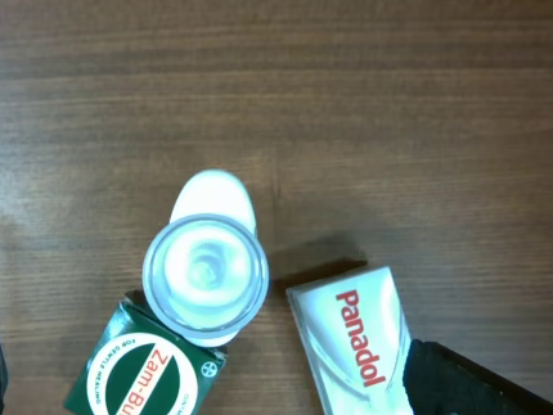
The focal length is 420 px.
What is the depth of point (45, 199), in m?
0.241
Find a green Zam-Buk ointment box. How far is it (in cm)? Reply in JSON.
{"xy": [147, 378], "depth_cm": 20.7}
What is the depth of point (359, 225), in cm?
23.8
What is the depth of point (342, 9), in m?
0.246
